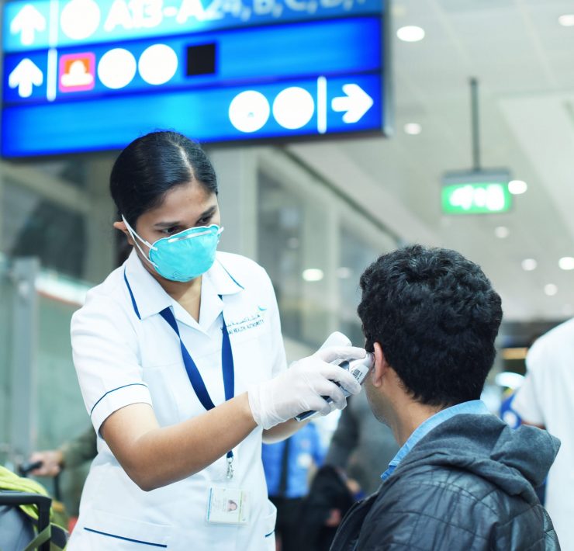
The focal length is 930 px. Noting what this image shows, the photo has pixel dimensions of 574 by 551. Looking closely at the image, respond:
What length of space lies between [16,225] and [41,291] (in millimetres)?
865

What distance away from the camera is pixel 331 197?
10.8 m

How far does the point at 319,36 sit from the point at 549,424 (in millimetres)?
1774

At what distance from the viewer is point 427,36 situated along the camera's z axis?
21.5 feet

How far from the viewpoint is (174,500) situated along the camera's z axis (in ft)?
6.28

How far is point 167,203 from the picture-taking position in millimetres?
1960

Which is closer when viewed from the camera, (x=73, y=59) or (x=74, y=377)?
(x=73, y=59)

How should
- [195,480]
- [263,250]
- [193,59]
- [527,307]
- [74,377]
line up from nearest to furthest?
[195,480]
[193,59]
[74,377]
[263,250]
[527,307]

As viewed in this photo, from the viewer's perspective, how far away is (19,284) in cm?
559

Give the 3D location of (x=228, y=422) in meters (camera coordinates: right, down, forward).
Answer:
(-0.11, 0.27, 1.69)

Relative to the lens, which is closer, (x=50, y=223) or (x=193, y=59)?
(x=193, y=59)

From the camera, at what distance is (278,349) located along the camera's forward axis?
7.18 feet

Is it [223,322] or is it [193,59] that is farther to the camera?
[193,59]

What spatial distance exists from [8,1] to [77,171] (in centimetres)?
310

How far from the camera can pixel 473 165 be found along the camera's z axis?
29.6 feet

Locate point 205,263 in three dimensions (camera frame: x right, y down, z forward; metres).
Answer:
(-0.18, -0.03, 2.01)

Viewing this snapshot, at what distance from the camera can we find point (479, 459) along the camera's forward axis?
4.62 ft

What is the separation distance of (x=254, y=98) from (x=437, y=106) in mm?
4748

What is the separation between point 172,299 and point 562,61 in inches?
227

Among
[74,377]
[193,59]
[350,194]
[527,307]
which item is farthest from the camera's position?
[527,307]

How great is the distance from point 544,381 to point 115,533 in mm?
1733

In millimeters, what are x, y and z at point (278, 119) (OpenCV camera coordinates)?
(-32, -610, 3645)

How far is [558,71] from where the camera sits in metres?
7.25
